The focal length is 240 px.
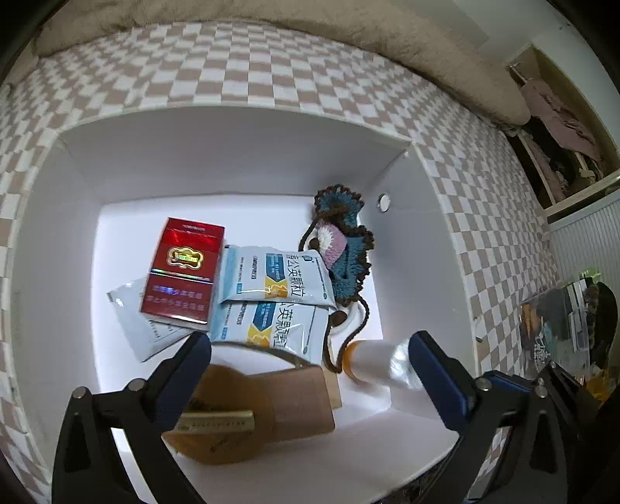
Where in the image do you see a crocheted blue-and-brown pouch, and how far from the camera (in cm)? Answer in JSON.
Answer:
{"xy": [344, 240], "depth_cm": 23.3}

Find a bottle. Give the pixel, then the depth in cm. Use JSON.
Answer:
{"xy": [371, 365], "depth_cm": 18.5}

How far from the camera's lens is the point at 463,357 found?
15.4cm

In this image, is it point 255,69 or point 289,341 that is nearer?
point 289,341

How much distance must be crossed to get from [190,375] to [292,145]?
17.5cm

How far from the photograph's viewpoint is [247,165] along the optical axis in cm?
19.1

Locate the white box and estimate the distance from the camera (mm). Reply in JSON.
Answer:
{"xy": [240, 163], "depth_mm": 185}

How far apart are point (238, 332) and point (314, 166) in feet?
0.522

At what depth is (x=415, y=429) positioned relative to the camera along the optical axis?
16.3cm

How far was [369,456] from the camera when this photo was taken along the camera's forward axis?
0.140m

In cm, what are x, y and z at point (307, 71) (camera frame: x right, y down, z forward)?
(0.0, -36.5, 33.7)

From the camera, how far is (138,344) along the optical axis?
0.162 metres

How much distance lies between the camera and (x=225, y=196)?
22.7cm

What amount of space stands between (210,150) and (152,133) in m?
0.051

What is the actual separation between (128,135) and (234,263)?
0.140 m

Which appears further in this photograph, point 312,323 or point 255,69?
point 255,69

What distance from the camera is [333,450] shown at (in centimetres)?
16.0

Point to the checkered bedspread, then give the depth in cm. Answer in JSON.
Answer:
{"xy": [271, 69], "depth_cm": 30.6}

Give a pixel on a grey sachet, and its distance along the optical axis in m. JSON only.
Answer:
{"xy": [131, 317], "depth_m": 0.163}

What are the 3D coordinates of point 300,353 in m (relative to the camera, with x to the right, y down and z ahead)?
(-0.005, 0.067, 0.173)

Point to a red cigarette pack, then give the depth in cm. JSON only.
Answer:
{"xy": [179, 271], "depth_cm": 16.9}

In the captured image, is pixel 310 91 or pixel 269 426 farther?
pixel 310 91

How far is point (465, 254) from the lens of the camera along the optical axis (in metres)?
0.353
